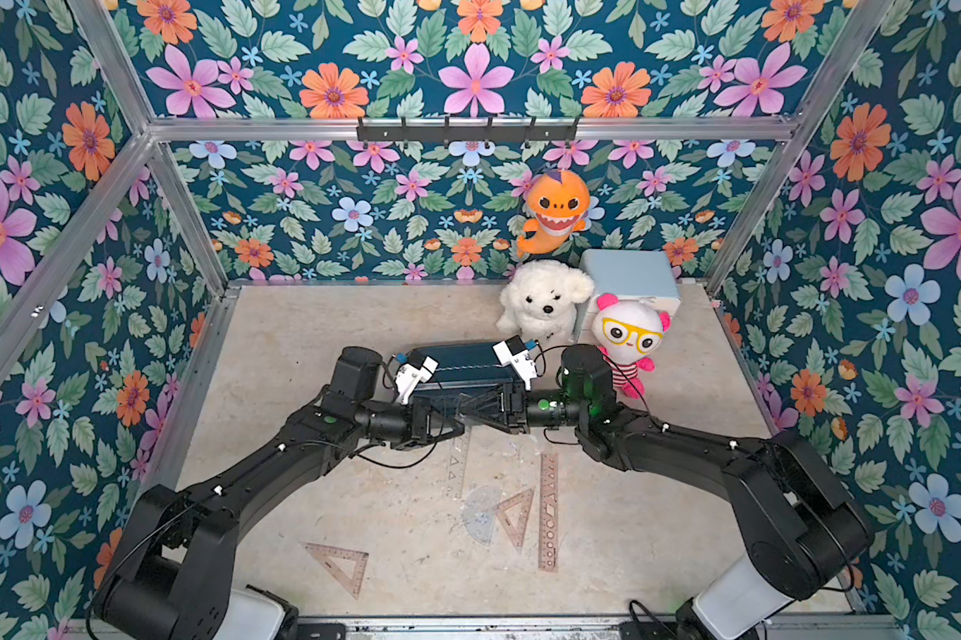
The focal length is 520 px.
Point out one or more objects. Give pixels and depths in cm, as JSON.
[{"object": "brown triangle ruler", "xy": [324, 554], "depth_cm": 84.0}, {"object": "orange plush monster", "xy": [559, 201], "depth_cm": 98.7}]
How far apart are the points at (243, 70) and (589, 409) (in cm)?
79.4
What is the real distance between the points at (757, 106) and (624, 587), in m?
0.87
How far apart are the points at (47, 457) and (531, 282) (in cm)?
82.1
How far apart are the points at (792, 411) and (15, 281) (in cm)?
131.4
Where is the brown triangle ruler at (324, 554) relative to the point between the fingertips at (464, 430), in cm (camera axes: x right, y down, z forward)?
-22.6, 21.1, 4.8
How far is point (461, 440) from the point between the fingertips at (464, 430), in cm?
1.7
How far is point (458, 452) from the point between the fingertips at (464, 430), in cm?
3.5
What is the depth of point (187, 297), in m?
1.15
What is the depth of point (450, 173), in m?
1.05
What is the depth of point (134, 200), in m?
0.95
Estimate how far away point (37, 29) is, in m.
0.72
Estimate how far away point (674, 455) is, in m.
0.59
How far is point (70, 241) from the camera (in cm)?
74.9
